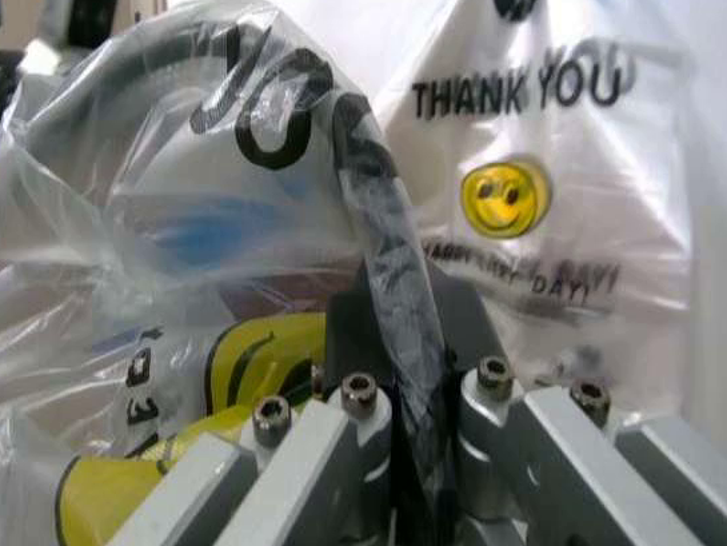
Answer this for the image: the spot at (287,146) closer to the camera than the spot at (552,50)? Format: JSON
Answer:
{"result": true}
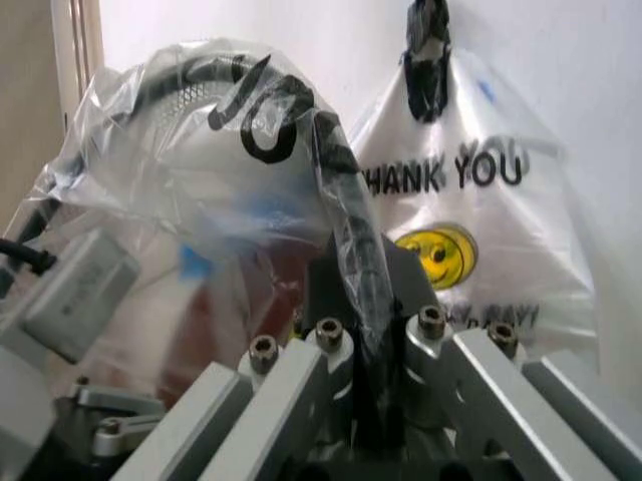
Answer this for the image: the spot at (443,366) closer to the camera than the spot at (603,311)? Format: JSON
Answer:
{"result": true}
